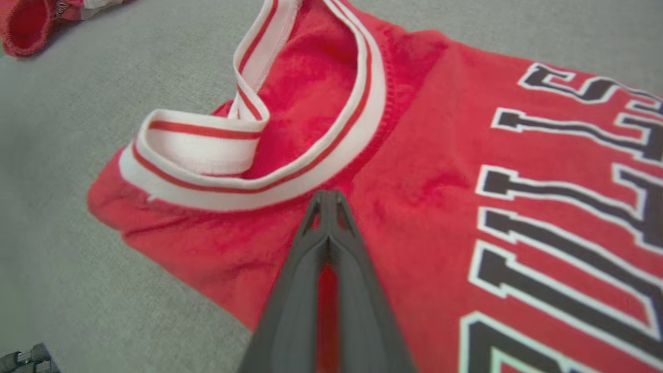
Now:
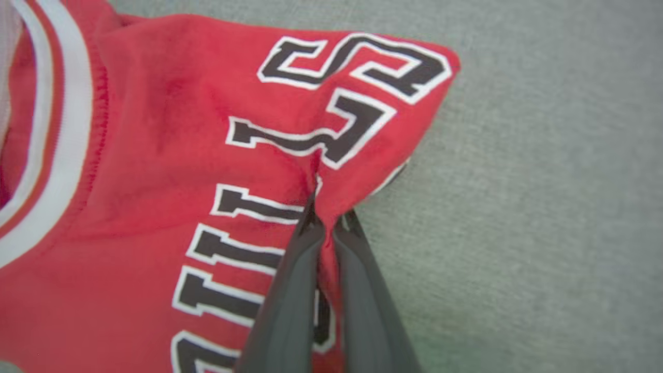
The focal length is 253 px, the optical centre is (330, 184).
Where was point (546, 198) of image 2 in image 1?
out of view
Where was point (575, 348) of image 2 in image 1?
out of view
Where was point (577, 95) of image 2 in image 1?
out of view
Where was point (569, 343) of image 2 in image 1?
out of view
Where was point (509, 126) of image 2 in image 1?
out of view
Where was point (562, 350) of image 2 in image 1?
out of view
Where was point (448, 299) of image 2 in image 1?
out of view
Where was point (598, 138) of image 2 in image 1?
out of view
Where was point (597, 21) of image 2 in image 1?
out of view
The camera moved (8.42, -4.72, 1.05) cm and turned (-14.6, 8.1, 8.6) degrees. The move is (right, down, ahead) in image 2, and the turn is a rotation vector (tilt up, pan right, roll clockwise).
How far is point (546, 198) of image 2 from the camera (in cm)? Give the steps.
In image 1: out of view, so can't triangulate
Depth ≈ 10.9 cm
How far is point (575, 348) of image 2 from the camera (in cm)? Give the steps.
In image 1: out of view, so can't triangulate
Depth ≈ 9.8 cm
